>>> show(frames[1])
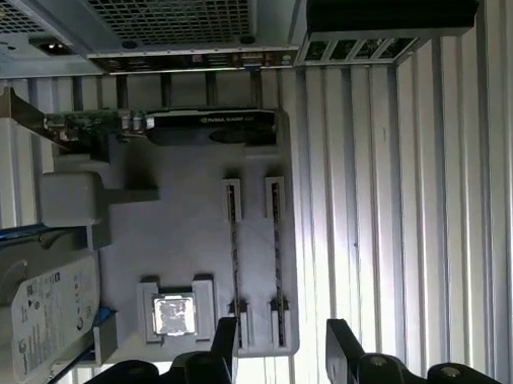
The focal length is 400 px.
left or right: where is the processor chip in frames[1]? Left.
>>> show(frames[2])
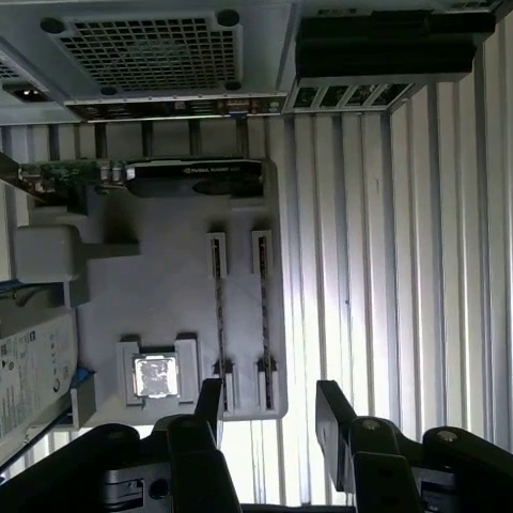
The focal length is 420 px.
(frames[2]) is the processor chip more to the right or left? Left.
